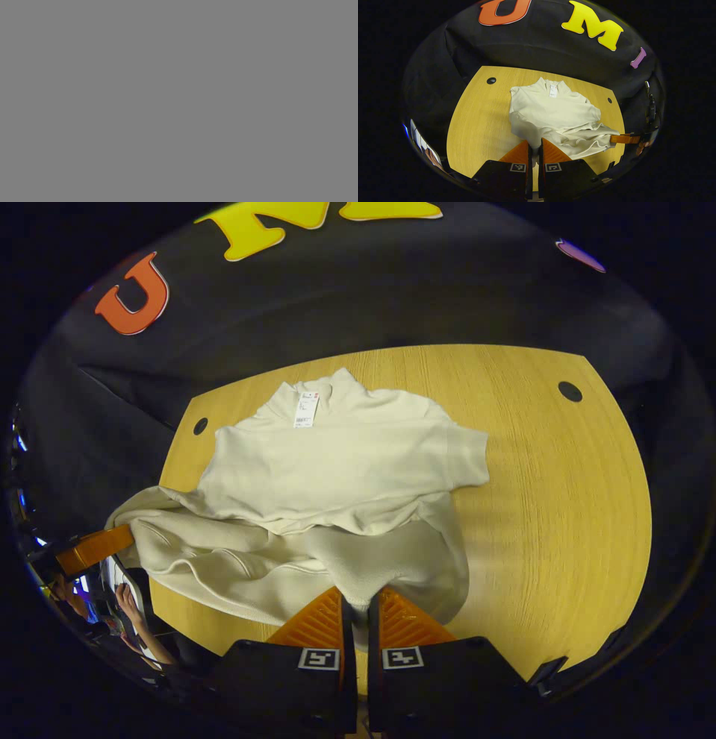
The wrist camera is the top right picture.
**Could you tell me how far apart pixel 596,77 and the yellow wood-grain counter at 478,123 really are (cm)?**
Estimated: 74.9 centimeters.

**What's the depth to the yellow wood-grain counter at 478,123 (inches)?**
Maybe 11.5 inches.

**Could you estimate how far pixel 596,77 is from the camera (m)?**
Depth: 0.509 meters.

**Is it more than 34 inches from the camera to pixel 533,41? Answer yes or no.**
No.

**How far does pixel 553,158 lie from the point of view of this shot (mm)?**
Somewhere near 81 millimeters.

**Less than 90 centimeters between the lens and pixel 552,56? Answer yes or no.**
Yes.

